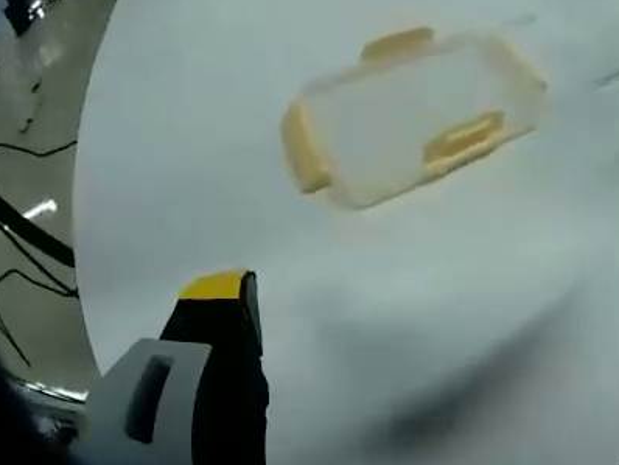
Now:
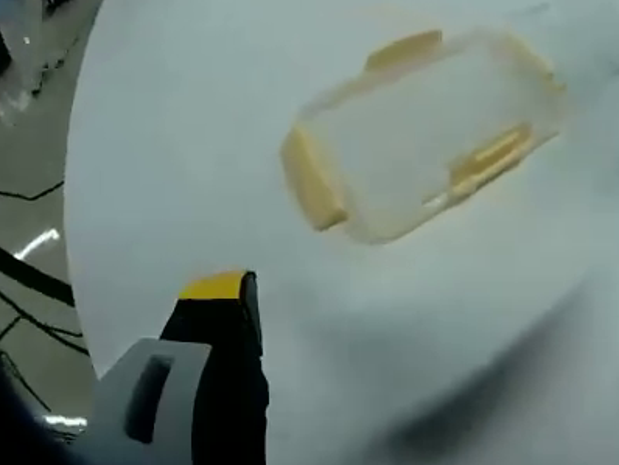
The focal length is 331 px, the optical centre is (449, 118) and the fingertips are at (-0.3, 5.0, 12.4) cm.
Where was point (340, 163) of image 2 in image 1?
[330, 137]
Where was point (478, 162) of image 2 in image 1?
[450, 143]
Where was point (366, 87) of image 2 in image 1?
[359, 75]
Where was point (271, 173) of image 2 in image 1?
[269, 143]
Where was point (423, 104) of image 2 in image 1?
[410, 93]
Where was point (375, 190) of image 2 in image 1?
[358, 163]
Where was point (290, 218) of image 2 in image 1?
[282, 183]
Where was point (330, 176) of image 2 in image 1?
[320, 147]
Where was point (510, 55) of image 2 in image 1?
[499, 57]
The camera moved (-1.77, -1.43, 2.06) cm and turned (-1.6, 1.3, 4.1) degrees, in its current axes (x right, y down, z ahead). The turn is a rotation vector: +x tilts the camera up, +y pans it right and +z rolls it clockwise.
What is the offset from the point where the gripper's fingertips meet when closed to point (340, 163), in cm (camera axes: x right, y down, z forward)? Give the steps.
Match in image 1: (330, 137)
Lens distortion: small
Without the rotation = (330, 137) rotated by (1.6, -1.3, -4.1) degrees = (323, 137)
Disparity in y = 137 - 163 = -26 px
Pixels from centre = 137 - 118 = 19 px
Depth = (focal length * move down - pixels from centre * move ahead) / disparity = (331 * (-1.43) - 19 * 2.06) / (-26) = (-473.33 - 39.14) / (-26) = -512.47 / (-26) = 19.7 cm
Right of the camera: about -6.8 cm
Down from the camera: about 2.8 cm
Offset = (right, down, depth) - fingertips = (-6.8, 2.8, 19.7) - (-0.3, 5.0, 12.4) = (-6.5, -2.2, 7.3) cm
Is that point where the fingertips would close? no
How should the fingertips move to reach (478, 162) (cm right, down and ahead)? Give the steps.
Match in image 1: (450, 143)
Lens distortion: small
Without the rotation = (450, 143) rotated by (1.6, -1.3, -4.1) degrees = (444, 134)
Disparity in x = 444 - 478 = -34 px
Pixels from centre = 444 - 449 = -5 px
Depth = (focal length * move right - pixels from centre * move ahead) / disparity = (331 * (-1.77) - (-5) * 2.06) / (-34) = (-585.87 - (-10.3)) / (-34) = -575.57 / (-34) = 16.9 cm
Right of the camera = (x - centre x) * depth / focal length = (478 - 449) * 16.9 / 331 = 1.5 cm
Down from the camera = (y - centre y) * depth / focal length = (162 - 118) * 16.9 / 331 = 2.2 cm
Offset = (right, down, depth) - fingertips = (1.5, 2.2, 16.9) - (-0.3, 5.0, 12.4) = (1.8, -2.8, 4.5) cm
Is that point where the fingertips would close? no
